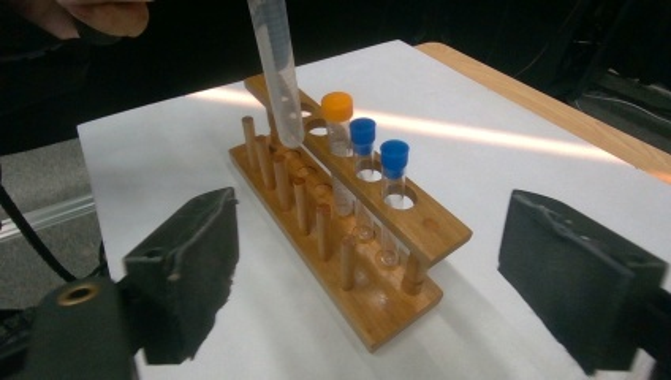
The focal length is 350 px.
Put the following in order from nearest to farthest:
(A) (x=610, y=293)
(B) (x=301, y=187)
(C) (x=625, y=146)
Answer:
1. (A) (x=610, y=293)
2. (B) (x=301, y=187)
3. (C) (x=625, y=146)

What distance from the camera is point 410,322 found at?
0.240 m

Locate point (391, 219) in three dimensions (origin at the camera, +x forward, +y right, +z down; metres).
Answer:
(0.206, 0.034, 0.018)

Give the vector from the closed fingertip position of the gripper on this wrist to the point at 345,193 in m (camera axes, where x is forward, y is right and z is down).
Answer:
(0.170, 0.000, -0.003)

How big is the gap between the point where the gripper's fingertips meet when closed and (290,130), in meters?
0.104

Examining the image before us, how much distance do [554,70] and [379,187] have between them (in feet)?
5.156

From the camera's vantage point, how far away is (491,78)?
1.815 feet

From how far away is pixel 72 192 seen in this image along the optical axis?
1200 mm

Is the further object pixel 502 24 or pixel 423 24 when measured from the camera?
pixel 423 24

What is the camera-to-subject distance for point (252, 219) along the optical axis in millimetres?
315

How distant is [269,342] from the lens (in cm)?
23.7

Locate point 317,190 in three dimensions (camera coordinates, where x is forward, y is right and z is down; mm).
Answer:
(321, -16, 1)

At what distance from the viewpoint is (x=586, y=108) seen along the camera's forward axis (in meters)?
1.609

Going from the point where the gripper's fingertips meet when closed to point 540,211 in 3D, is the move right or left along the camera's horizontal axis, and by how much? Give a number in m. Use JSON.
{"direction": "right", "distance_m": 0.037}

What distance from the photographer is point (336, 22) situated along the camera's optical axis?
1.285 m

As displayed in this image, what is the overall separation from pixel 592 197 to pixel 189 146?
42.8cm

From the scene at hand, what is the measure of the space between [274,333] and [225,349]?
0.111 feet

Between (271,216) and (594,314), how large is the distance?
271 mm

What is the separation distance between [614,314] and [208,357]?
0.233 meters

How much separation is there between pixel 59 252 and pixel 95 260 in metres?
0.125

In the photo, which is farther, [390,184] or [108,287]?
[390,184]

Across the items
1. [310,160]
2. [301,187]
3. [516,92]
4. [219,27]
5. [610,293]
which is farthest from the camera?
[219,27]

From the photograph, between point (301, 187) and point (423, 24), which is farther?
point (423, 24)

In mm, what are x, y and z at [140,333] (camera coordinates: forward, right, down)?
(69, -40, 29)

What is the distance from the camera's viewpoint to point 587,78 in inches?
55.31

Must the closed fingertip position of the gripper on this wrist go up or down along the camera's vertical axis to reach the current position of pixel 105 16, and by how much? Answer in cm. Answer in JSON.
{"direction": "up", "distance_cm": 10.2}

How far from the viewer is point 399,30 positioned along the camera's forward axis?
58.63 inches
